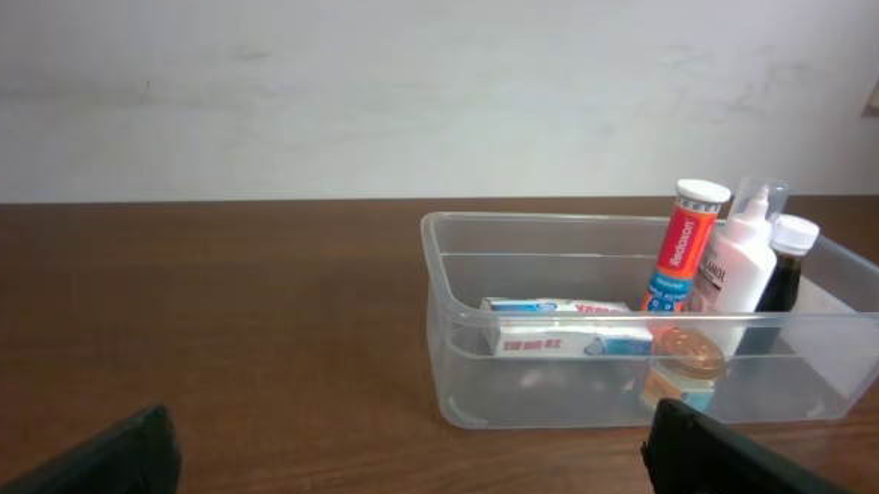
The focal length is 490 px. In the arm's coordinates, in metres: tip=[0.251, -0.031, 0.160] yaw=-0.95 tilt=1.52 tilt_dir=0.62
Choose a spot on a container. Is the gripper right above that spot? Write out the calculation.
Container: at (511, 256)
Where the gripper would land: below the image
Error right in the image: about 0.082 m
Error up in the image: about 0.271 m
Image right, in the arm's axes = (cos(yaw), sin(yaw)) = (cos(-0.95), sin(-0.95)) = (0.582, -0.813)
Image up, in the arm's axes = (-sin(yaw), cos(yaw)) = (0.813, 0.582)
Move = error right * image right + error up * image up = 0.082 * (0.582, -0.813) + 0.271 * (0.813, 0.582) = (0.268, 0.091) m
Target = tip + move = (0.251, -0.031) + (0.268, 0.091) = (0.519, 0.060) m
Distance to move = sqrt(0.268^2 + 0.091^2) = 0.283 m
Lined up (within 0.02 m)? 0.283 >= 0.02, so no
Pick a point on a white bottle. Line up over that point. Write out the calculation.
White bottle: at (738, 262)
Where the gripper would land: below the image
Error right in the image: about 0.237 m
Error up in the image: about 0.236 m
Image right, in the arm's axes = (cos(yaw), sin(yaw)) = (cos(-0.95), sin(-0.95)) = (0.582, -0.813)
Image up, in the arm's axes = (-sin(yaw), cos(yaw)) = (0.813, 0.582)
Move = error right * image right + error up * image up = 0.237 * (0.582, -0.813) + 0.236 * (0.813, 0.582) = (0.330, -0.055) m
Target = tip + move = (0.251, -0.031) + (0.330, -0.055) = (0.581, -0.086) m
Distance to move = sqrt(0.330^2 + (-0.055)^2) = 0.335 m
Already lined up (within 0.02 m)? 0.335 >= 0.02, so no
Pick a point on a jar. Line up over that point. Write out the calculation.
Jar: at (684, 373)
Where the gripper would land: below the image
Error right in the image: about 0.176 m
Error up in the image: about 0.163 m
Image right, in the arm's axes = (cos(yaw), sin(yaw)) = (cos(-0.95), sin(-0.95)) = (0.582, -0.813)
Image up, in the arm's axes = (-sin(yaw), cos(yaw)) = (0.813, 0.582)
Move = error right * image right + error up * image up = 0.176 * (0.582, -0.813) + 0.163 * (0.813, 0.582) = (0.235, -0.048) m
Target = tip + move = (0.251, -0.031) + (0.235, -0.048) = (0.486, -0.079) m
Distance to move = sqrt(0.235^2 + (-0.048)^2) = 0.240 m
Already lined up (within 0.02 m)? 0.240 >= 0.02, so no
